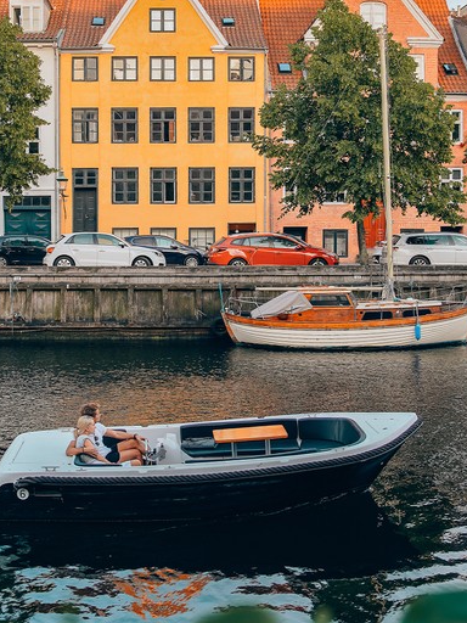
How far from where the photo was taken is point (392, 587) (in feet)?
41.1

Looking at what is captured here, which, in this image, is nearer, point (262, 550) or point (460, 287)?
point (262, 550)

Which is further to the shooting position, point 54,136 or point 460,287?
point 54,136

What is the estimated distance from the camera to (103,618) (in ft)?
38.1

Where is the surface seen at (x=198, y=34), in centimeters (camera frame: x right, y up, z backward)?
(-187, 1494, -5085)

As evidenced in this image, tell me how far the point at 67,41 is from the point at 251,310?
21384mm

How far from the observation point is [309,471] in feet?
50.7

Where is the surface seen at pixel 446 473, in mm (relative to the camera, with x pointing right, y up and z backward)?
(3920, -2977, -17673)

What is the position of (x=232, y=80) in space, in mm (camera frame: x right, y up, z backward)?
(-32, 12480, -51127)

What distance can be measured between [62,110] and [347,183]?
57.0 feet

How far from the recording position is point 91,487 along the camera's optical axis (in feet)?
48.3

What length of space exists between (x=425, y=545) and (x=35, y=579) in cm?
558

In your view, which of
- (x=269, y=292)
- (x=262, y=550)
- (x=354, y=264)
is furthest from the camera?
(x=354, y=264)

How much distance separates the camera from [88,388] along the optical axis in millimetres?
26559

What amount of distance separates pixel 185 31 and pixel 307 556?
4143 centimetres

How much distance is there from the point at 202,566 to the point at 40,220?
1541 inches

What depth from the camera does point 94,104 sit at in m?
50.9

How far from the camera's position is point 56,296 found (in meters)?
39.2

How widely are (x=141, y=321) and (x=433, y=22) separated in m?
29.0

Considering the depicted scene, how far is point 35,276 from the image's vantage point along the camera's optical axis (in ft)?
128

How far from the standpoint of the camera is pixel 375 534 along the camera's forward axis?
1475cm

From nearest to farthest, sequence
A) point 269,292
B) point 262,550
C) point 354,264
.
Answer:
point 262,550
point 269,292
point 354,264

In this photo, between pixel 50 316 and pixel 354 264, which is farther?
pixel 354 264
